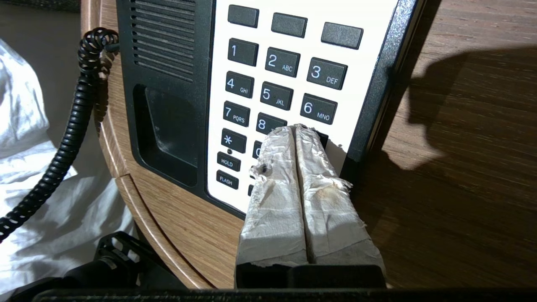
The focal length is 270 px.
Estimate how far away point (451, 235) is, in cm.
13.9
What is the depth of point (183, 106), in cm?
16.2
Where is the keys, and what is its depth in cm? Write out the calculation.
Location: (276, 62)
Endpoints: (266, 58), (298, 66)
Span in the image = √((298 − 266)² + (66 − 58)²) = 33 px
Physical span ≈ 1.5 cm
Depth = focal length × physical span ÷ span in the image = 270 × 1.5 ÷ 33 = 12.3 cm
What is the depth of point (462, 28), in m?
0.12
